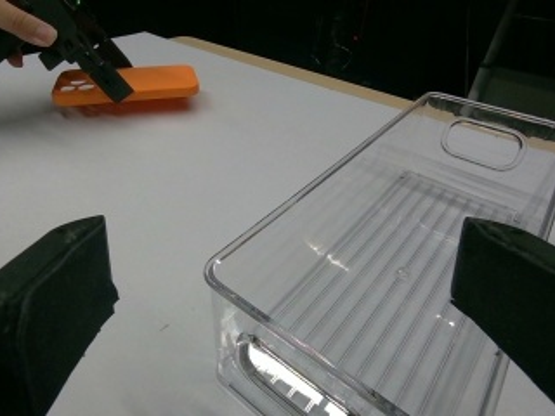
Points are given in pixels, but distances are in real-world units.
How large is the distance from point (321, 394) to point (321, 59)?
1.888m

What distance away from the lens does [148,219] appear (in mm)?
270

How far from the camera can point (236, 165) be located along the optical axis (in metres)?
0.337

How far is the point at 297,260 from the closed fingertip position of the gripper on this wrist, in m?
0.105

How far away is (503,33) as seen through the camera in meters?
1.377

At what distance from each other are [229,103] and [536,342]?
0.413m

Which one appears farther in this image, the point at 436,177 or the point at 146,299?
the point at 436,177

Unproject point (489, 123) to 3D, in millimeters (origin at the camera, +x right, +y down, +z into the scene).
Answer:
(155, -62, 288)

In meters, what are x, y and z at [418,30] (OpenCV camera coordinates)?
(0.597, -0.757, 1.647)

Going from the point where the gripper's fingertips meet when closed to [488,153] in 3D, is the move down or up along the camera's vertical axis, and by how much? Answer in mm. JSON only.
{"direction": "up", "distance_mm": 49}

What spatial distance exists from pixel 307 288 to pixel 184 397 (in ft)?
0.306

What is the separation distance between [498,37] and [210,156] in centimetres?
145.0

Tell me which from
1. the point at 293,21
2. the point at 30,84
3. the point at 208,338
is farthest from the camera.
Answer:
the point at 293,21

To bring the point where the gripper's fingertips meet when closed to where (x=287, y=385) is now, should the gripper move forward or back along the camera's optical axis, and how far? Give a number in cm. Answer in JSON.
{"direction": "forward", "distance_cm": 2.6}

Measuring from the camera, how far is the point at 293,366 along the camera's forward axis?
0.129 metres

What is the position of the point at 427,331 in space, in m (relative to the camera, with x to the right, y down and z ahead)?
(0.082, 0.068, 0.214)

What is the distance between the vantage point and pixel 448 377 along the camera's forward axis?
0.637ft

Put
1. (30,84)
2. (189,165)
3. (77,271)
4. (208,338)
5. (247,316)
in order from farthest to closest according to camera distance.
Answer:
(30,84) > (189,165) > (208,338) > (247,316) > (77,271)

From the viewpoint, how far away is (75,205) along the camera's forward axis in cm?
27.6

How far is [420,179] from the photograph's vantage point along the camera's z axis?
1.108 feet

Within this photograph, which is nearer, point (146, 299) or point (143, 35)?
point (146, 299)

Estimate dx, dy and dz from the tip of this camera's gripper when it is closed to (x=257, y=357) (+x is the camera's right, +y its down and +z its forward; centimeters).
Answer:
(-0.7, 5.0, 2.9)

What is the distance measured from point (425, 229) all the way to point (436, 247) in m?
0.018

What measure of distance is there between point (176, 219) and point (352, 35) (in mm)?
2001

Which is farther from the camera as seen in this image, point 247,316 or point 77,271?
point 247,316

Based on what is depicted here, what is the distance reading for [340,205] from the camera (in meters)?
0.234

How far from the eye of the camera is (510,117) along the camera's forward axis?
27.7 cm
